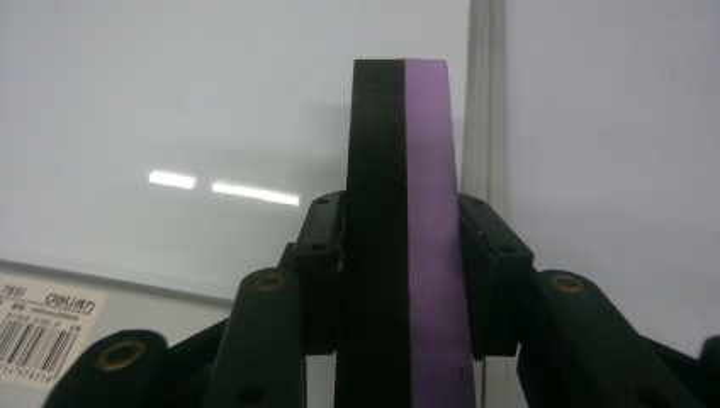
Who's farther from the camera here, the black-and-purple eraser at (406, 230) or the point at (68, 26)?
The point at (68, 26)
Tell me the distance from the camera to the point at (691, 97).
17.6 cm
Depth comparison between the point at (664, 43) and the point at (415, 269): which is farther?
The point at (664, 43)
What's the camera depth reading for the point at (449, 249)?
8.5 cm
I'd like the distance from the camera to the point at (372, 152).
9.4 cm
